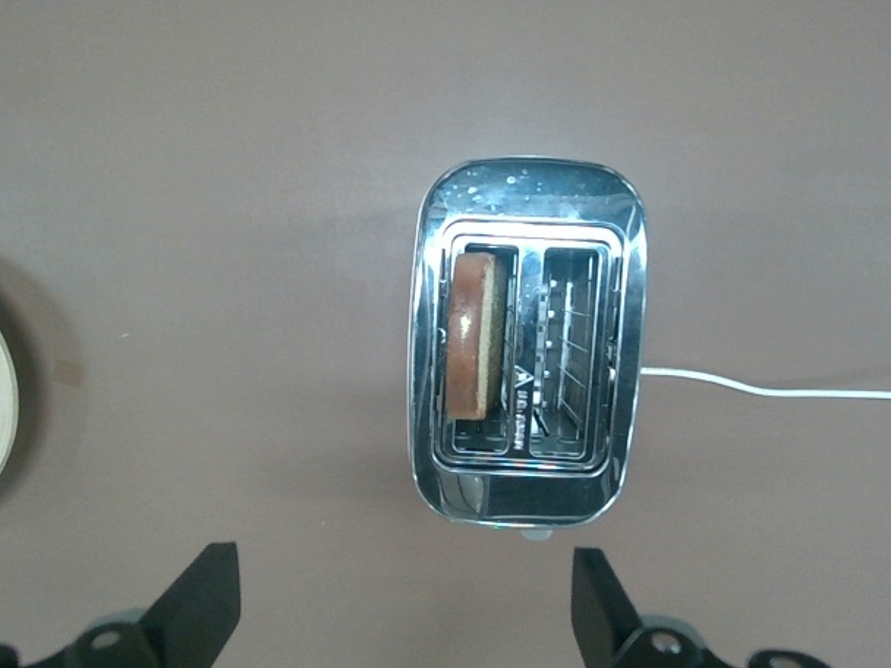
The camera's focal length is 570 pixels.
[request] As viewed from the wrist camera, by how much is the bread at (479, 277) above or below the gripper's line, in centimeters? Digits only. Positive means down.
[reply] -8
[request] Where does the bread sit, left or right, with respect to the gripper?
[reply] right
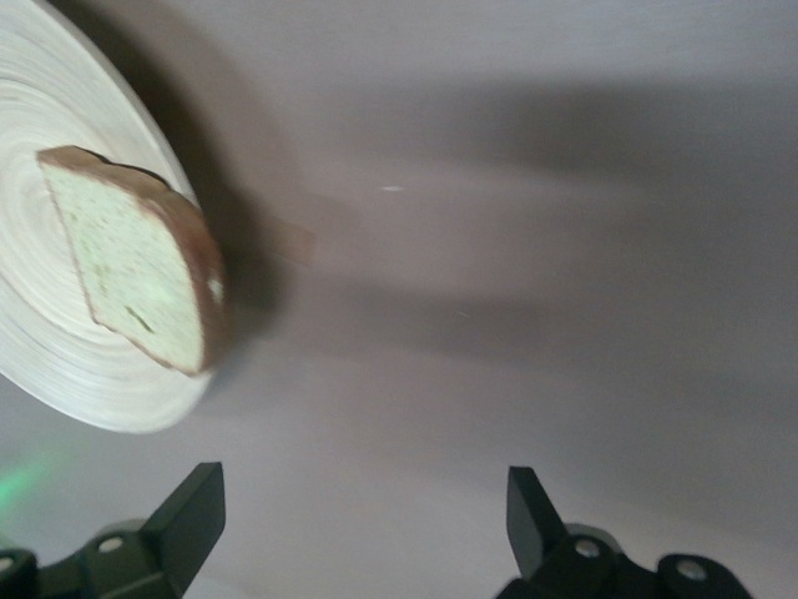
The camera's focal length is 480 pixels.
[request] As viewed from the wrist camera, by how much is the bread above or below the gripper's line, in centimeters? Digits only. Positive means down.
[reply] -7
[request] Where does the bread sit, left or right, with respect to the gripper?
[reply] left
